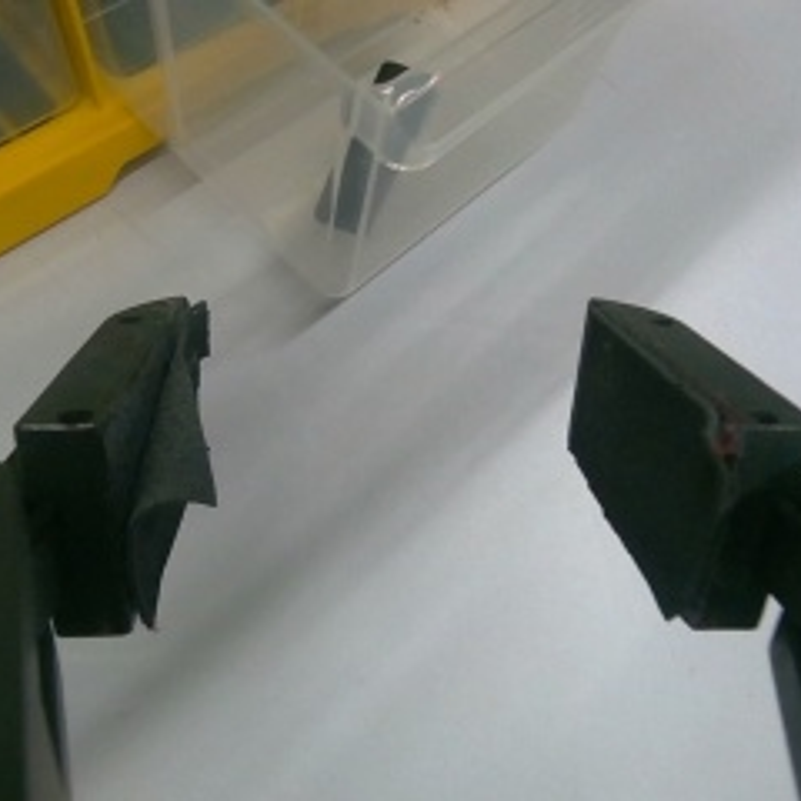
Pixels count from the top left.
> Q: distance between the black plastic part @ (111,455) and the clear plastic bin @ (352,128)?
9.9 cm
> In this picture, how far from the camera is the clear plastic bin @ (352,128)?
15.7 cm
